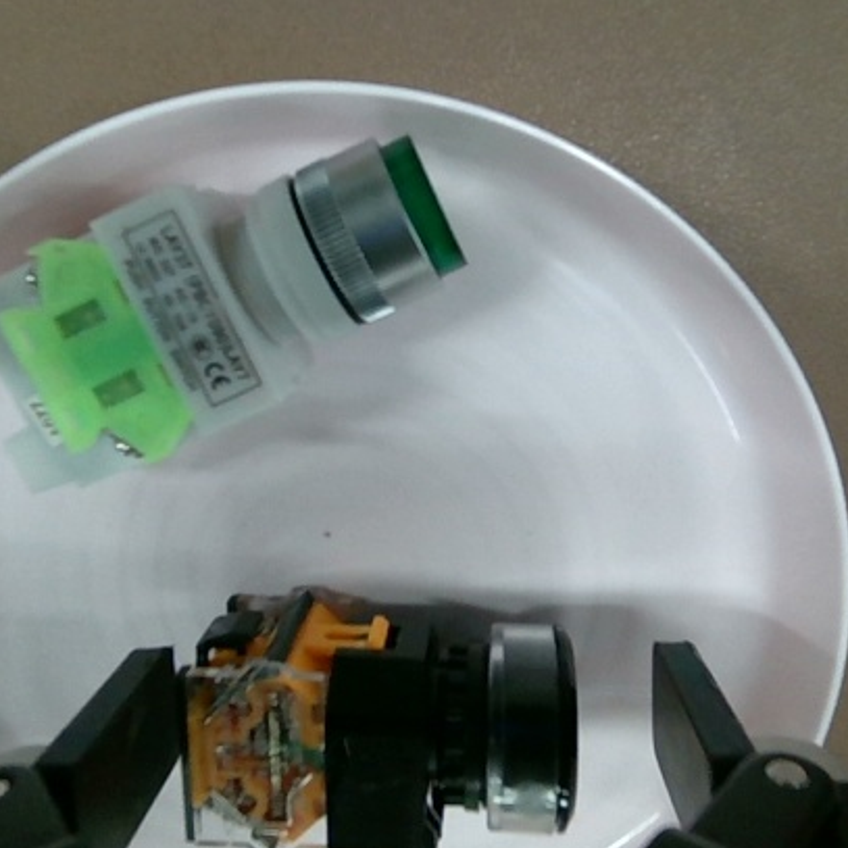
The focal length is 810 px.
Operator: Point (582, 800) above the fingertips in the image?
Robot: No
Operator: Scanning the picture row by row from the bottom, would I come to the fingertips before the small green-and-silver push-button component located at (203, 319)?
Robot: Yes
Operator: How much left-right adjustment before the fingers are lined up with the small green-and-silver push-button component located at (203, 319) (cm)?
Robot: Left: 2.9cm
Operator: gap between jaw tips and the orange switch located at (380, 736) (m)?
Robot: 0.030m
